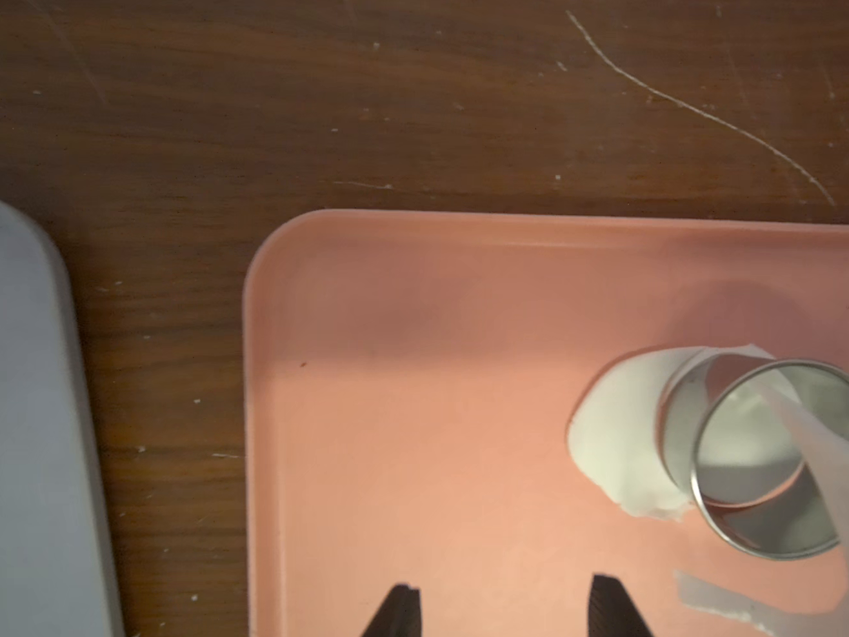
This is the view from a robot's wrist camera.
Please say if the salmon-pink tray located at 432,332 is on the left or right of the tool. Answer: Pretty sure it's left.
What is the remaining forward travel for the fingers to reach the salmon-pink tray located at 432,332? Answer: About 10.6 centimetres.
